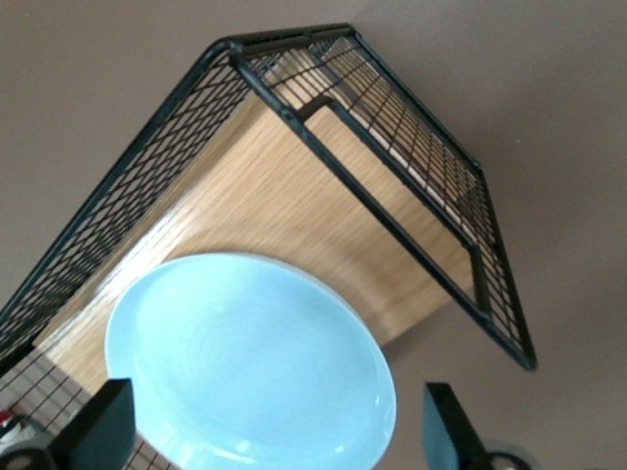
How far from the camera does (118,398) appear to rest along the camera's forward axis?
0.461 feet

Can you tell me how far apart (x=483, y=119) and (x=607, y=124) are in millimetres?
88

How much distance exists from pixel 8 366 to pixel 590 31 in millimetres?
455

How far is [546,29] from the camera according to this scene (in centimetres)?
34.4

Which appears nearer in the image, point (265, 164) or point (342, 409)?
point (265, 164)

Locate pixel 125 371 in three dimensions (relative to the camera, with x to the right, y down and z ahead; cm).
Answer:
(-11.9, 8.6, 32.0)

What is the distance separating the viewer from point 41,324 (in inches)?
12.81

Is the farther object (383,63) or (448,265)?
(383,63)

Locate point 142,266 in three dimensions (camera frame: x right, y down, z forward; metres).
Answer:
(-0.102, 0.019, 0.298)

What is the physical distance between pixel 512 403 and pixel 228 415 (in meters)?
0.285

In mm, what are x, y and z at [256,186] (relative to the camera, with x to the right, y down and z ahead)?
(-30, -26, 262)

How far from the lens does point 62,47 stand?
16.92 inches

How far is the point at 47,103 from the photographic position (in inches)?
17.91

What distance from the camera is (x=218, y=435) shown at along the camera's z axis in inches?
13.18

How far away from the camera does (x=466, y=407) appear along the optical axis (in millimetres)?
487

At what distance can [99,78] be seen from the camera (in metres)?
0.434

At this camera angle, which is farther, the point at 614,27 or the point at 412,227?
the point at 614,27

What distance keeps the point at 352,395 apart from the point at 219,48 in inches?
8.50

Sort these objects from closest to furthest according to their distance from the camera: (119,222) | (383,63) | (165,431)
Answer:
(119,222), (165,431), (383,63)

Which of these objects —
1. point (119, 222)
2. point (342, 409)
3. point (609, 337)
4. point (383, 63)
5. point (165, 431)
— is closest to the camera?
point (119, 222)

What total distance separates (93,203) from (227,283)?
0.112 metres

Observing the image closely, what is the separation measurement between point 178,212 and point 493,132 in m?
0.246

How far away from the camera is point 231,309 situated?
0.293 metres
